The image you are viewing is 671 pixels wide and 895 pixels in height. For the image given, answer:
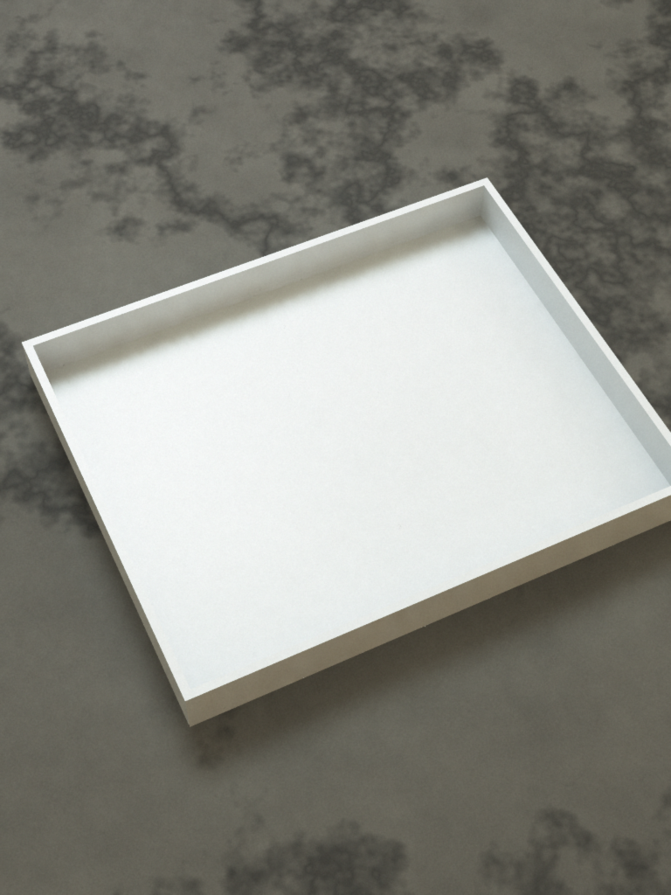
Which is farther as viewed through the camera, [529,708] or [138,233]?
[138,233]

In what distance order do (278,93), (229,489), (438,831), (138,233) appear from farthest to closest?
(278,93)
(138,233)
(229,489)
(438,831)

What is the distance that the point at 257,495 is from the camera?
0.631 metres

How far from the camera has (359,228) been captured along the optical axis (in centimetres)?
68.6

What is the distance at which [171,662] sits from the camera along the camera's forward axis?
567 millimetres

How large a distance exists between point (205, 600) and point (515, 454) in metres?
0.144

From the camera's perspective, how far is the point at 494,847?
0.553m

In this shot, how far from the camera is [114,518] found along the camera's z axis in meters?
0.625

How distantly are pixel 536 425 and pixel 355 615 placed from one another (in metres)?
0.119

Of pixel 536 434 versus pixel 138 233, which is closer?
pixel 536 434

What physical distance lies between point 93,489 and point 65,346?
0.264 ft

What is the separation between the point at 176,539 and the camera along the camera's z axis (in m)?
0.619

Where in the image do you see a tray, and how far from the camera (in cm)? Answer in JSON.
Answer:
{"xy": [349, 442], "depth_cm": 64.6}

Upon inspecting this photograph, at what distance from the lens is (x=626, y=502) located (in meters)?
0.631

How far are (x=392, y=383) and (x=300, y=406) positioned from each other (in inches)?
1.64

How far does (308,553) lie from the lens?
2.022 feet

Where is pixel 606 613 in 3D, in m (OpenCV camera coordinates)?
(0.107, 0.065, 0.605)

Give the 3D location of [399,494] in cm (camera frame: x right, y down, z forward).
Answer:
(2.6, 1.9, 63.2)
